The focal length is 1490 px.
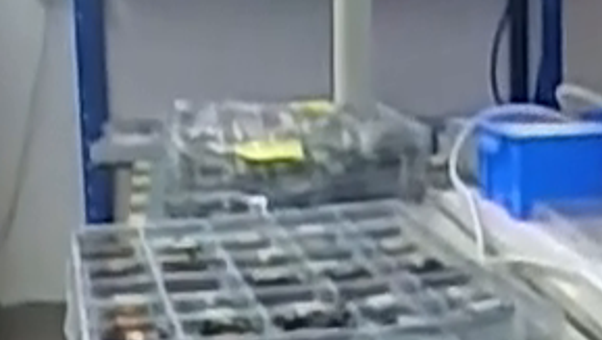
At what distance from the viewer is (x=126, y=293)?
1.09 meters

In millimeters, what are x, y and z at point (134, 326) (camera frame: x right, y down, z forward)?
(-107, 100, 951)

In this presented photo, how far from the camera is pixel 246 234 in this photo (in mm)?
1244

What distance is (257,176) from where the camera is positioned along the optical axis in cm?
163.0

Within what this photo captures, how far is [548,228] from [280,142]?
1.170 feet

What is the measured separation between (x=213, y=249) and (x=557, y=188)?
0.43m

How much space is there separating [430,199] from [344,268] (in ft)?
1.62

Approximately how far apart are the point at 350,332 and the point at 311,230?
321mm

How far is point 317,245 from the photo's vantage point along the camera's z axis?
1218 millimetres

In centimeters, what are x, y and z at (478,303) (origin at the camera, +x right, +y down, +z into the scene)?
(11.9, 8.9, 100.1)

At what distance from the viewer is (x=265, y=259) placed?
3.883 feet

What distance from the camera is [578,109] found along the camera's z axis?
148.7cm

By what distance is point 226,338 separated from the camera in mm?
954

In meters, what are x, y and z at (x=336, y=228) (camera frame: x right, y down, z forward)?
(0.030, 0.049, 1.260)

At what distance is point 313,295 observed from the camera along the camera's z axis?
1.06 m

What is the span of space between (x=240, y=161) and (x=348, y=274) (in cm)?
51.4

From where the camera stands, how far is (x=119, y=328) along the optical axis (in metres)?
0.96

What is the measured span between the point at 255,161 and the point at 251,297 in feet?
1.83
